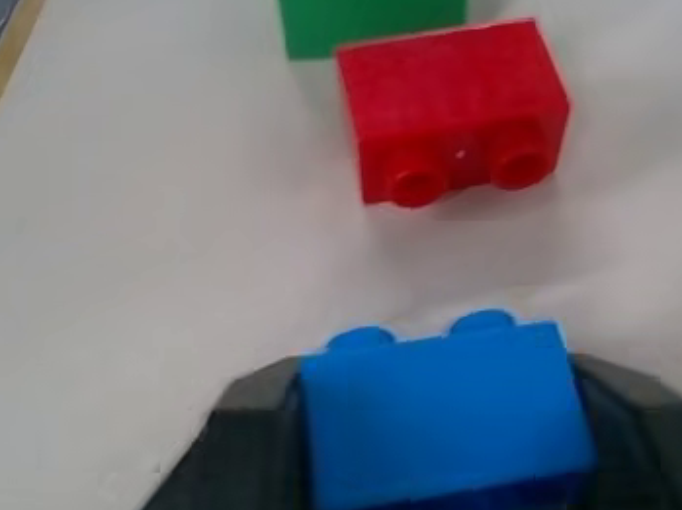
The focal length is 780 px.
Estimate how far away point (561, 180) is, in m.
0.127
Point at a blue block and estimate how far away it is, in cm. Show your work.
Position in the image: (448, 423)
Edges: (306, 442), (578, 397)
Span in pixels = sqrt((578 - 306)^2 + (442 - 397)^2) = 276 px
Actual span: about 3.0 cm
Distance = focal length * actual span / span in pixels = 780 * 3.0 / 276 = 8.5 cm
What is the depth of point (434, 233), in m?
0.124
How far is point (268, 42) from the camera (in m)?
0.148
